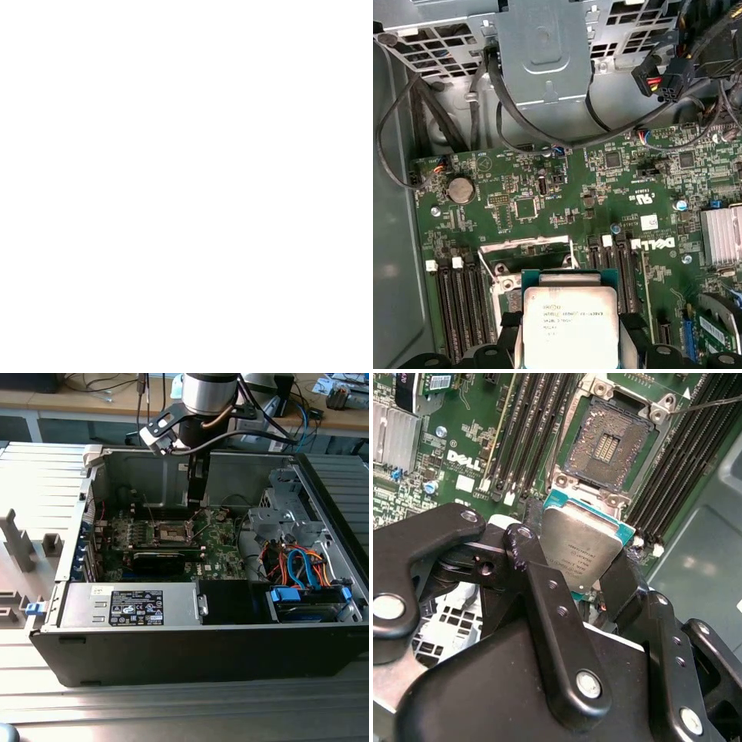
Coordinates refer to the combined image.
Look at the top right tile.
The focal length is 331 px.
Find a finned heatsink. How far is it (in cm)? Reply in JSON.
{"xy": [734, 233], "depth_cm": 25.3}
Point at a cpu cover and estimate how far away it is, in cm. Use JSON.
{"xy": [530, 243], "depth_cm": 26.4}
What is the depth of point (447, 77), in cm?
26.5
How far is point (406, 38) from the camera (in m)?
0.197
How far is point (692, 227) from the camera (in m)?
0.261
